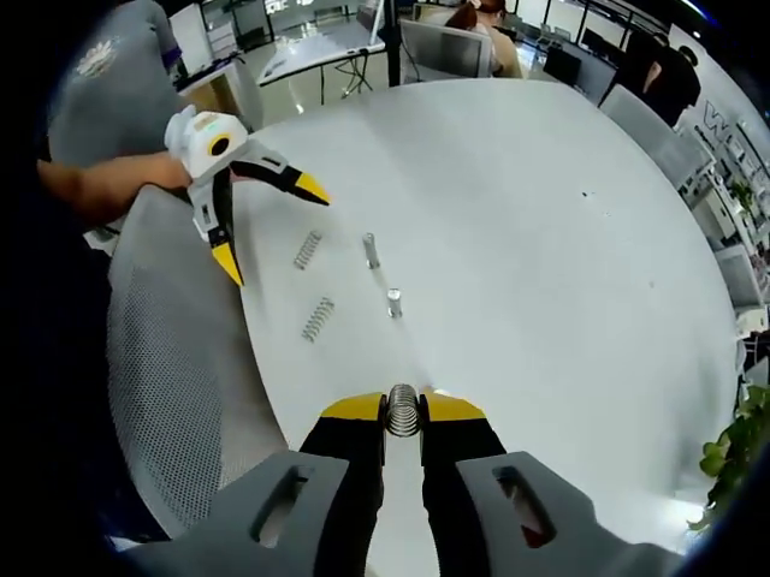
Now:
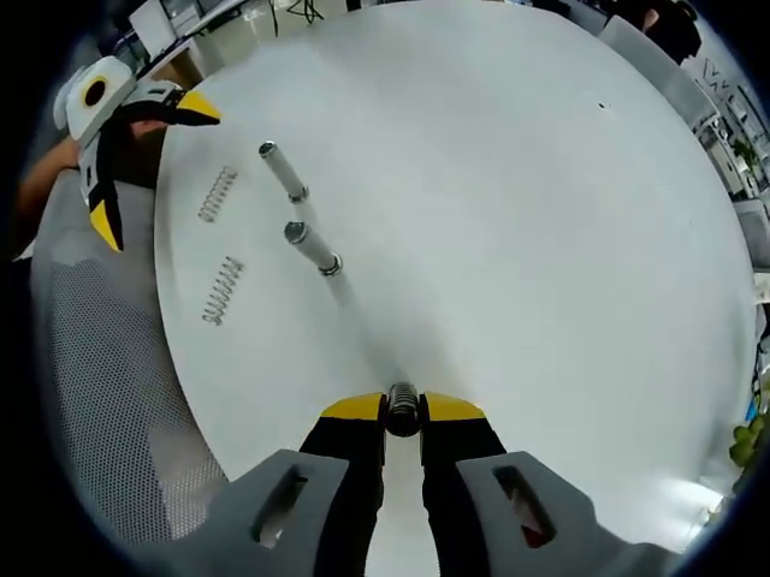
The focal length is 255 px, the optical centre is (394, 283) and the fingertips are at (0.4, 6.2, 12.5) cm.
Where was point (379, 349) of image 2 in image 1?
[424, 373]
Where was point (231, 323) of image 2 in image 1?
[325, 343]
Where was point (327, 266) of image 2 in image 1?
[395, 310]
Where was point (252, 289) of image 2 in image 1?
[340, 323]
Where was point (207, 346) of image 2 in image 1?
[301, 357]
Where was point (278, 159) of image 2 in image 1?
[374, 246]
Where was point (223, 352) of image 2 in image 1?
[316, 362]
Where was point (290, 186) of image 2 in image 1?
[372, 259]
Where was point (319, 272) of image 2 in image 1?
[389, 314]
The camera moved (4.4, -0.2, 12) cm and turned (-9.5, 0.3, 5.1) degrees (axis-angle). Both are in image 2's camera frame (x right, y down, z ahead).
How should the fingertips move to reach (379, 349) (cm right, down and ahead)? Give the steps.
Match in image 1: (424, 373)
Lens distortion: small
Corrected for the turn = (424, 373) rotated by (9.5, -0.3, -5.1) degrees = (427, 325)
Parallax in x = 427 - 379 = 48 px
Pixels from centre = 427 - 394 = 33 px
Depth = (focal length * move right - pixels from centre * move ahead) / parallax = (255 * 4.4 - 33 * 12) / 48 = (1122 - 396) / 48 = 726 / 48 = 15.1 cm
Right of the camera = (x - centre x) * depth / focal length = (379 - 394) * 15.1 / 255 = -0.9 cm
Down from the camera = (y - centre y) * depth / focal length = (349 - 283) * 15.1 / 255 = 3.9 cm
From the fingertips = (right, down, depth) - fingertips = (-0.9, 3.9, 15.1) - (0.4, 6.2, 12.5) = (-1.3, -2.3, 2.6) cm
Between the fingers? no
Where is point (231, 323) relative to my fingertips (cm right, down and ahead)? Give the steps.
Match in image 1: (325, 343)
Lens distortion: too large to triangulate
Estimated depth ≈ 16.0 cm
Right of the camera ≈ -12.1 cm
Down from the camera ≈ 3.0 cm
From the fingertips = (right, down, depth) - fingertips = (-12.1, 3.0, 16.0) - (0.4, 6.2, 12.5) = (-12.5, -3.2, 3.5) cm
Between the fingers? no
